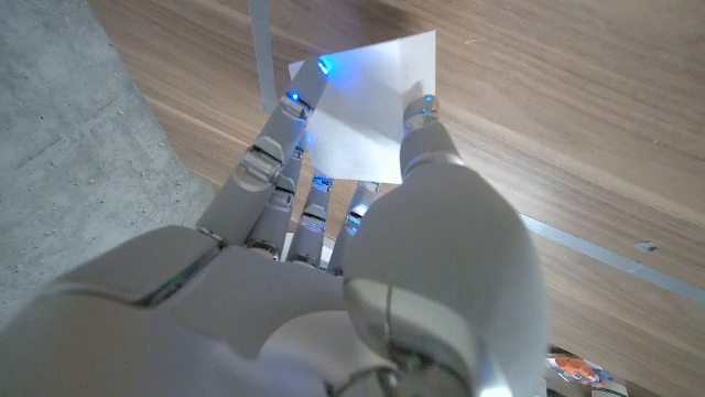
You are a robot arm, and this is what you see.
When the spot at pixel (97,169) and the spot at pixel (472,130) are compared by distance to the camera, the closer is the spot at pixel (472,130).
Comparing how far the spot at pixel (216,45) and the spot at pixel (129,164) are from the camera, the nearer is the spot at pixel (216,45).
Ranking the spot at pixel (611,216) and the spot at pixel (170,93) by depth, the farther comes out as the spot at pixel (170,93).
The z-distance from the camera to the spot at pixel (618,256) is 26 cm.
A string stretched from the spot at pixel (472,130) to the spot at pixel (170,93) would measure 39 cm.
